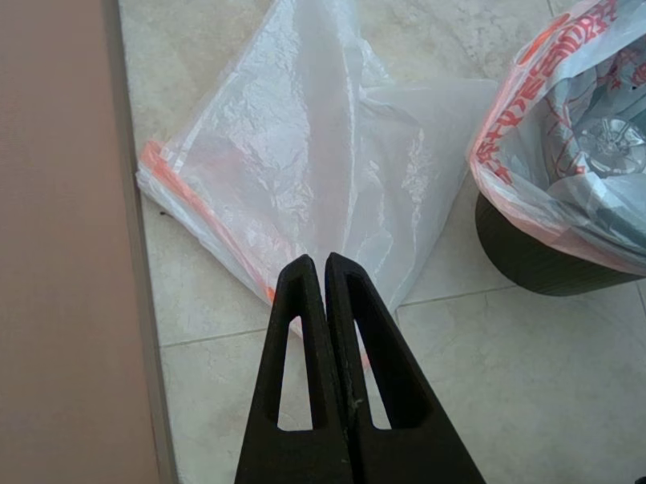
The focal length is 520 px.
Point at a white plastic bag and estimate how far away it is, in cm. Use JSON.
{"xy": [311, 167], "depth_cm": 65.1}
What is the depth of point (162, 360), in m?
0.664
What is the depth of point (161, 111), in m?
0.762
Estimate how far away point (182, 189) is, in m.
0.643
